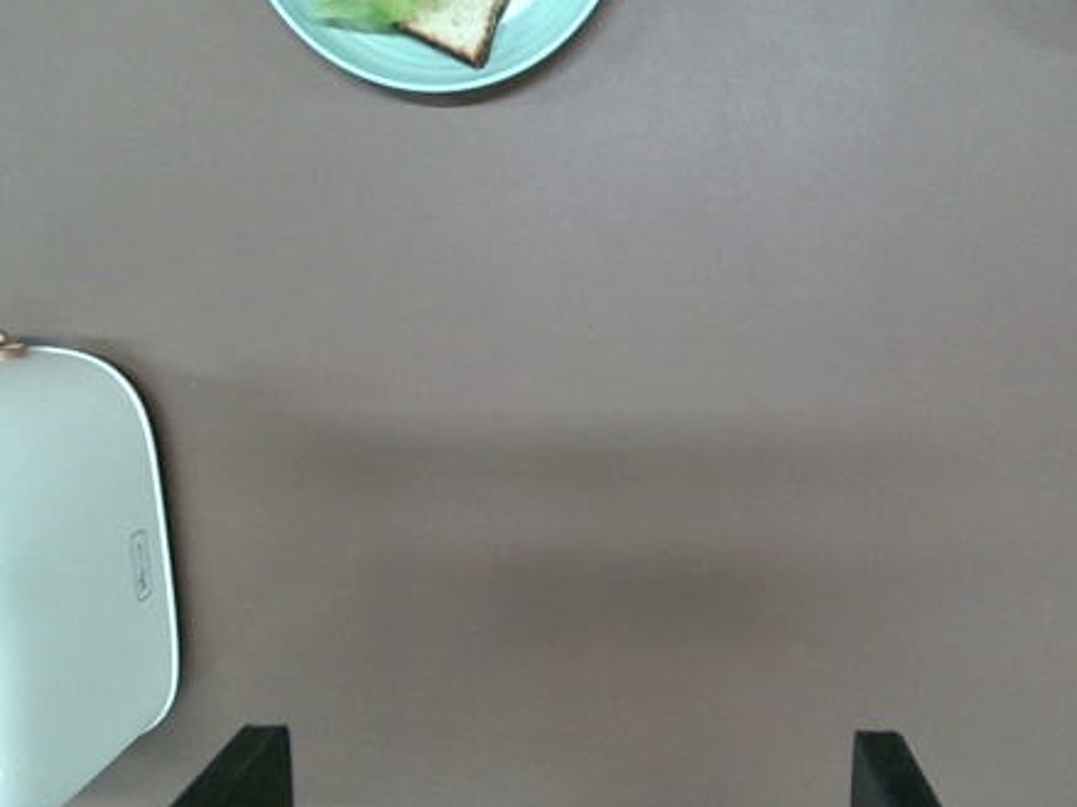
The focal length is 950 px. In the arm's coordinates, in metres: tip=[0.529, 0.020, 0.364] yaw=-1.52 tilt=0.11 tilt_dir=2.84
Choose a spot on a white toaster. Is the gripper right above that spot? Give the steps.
White toaster: at (8, 602)
Going straight down, the gripper lands at: (642, 381)
Error right in the picture ≈ -0.270 m
Error up in the picture ≈ -0.068 m
Picture right, in the arm's axes = (cos(yaw), sin(yaw)) = (cos(-1.52), sin(-1.52)) = (0.051, -0.999)
Picture up, in the arm's axes = (-sin(yaw), cos(yaw)) = (0.999, 0.051)
Move = error right × picture right + error up × picture up = -0.270 × (0.051, -0.999) + (-0.068) × (0.999, 0.051) = (-0.082, 0.266) m
Goal = tip + move = (0.529, 0.020) + (-0.082, 0.266) = (0.447, 0.286) m
Distance to move = √((-0.082)² + 0.266²) = 0.278 m
Lined up (within 0.02 m)? 0.278 ≥ 0.02, so no
